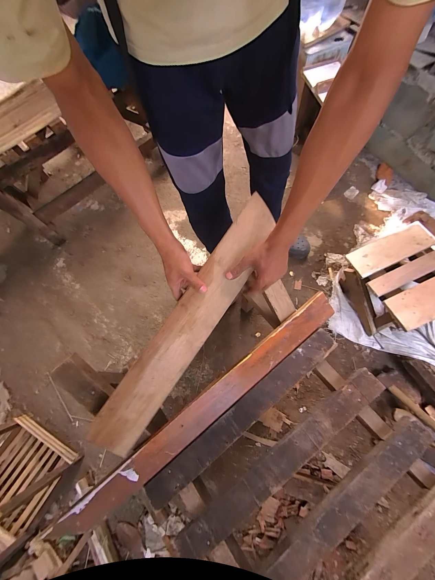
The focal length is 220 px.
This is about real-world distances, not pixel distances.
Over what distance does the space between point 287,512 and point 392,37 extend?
3.803ft

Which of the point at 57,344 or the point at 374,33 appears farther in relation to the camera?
the point at 57,344

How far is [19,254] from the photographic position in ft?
4.08

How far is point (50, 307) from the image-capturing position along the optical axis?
1123 mm

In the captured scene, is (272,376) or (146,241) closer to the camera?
(272,376)

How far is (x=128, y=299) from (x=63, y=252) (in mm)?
512

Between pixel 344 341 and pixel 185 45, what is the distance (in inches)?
40.67

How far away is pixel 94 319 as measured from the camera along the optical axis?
42.65 inches

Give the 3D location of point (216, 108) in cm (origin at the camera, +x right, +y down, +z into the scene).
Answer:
(-0.3, -40.4, 49.6)

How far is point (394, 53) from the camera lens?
0.753 ft

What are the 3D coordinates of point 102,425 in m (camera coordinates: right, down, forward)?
(-0.237, 0.281, 0.462)

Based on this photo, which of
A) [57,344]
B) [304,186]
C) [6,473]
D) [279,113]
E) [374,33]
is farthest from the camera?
[57,344]

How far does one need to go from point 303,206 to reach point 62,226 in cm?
140.6

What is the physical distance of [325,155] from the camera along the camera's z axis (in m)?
0.32

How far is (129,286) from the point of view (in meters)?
1.14

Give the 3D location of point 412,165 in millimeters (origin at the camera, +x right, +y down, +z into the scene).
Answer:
(1005, -641, 1153)

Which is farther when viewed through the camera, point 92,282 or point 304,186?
point 92,282

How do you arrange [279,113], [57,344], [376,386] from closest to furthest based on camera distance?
1. [279,113]
2. [376,386]
3. [57,344]

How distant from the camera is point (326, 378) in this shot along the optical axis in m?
0.63

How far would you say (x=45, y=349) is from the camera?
1034 mm

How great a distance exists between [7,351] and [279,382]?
1.21 metres

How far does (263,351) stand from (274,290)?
0.17 meters

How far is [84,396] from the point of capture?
1.666 feet
